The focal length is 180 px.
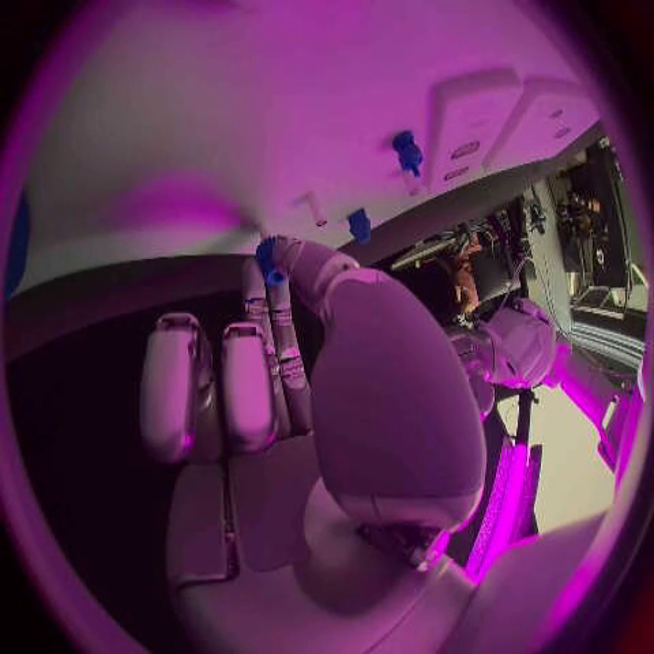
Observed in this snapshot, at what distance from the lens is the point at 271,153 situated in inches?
2.61

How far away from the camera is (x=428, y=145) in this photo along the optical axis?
0.286ft

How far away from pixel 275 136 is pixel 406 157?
7.5 cm

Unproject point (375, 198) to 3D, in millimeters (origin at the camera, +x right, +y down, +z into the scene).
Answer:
(50, -96, 152)

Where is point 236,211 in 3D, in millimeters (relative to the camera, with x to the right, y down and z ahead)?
(-51, -54, 94)

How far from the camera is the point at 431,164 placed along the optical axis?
10.4 cm

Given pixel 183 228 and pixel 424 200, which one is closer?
pixel 183 228

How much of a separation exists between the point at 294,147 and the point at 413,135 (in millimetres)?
74

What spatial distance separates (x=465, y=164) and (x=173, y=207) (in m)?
0.21

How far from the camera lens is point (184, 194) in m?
0.06

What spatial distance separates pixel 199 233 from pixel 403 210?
22.6 centimetres

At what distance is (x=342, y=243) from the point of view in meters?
0.25

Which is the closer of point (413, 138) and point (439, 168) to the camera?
point (413, 138)

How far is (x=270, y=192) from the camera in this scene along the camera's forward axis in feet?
0.30

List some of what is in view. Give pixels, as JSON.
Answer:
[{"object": "board", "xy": [206, 123]}]

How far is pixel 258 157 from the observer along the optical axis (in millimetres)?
65

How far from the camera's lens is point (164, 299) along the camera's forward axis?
158 mm

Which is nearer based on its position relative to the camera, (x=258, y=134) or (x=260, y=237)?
(x=258, y=134)
